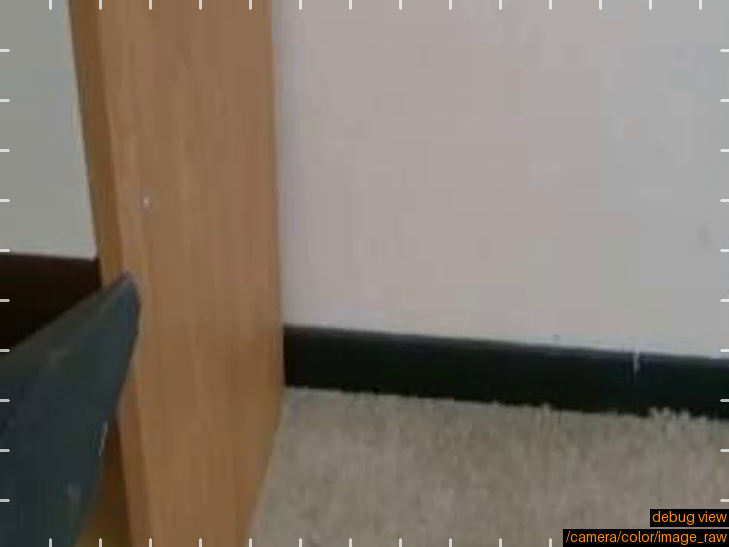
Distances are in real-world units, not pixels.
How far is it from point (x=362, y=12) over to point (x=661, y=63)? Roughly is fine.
11 in
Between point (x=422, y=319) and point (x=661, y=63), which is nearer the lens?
Point (x=661, y=63)
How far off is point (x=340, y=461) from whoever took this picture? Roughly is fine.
28 in
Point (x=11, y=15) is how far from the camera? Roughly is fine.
13 in
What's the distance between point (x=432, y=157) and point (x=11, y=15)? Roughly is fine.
17 in
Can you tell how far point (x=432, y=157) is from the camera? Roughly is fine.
28 in
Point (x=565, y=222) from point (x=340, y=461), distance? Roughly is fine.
11 in
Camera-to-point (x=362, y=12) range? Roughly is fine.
26 in
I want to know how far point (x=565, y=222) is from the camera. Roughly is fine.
28 in
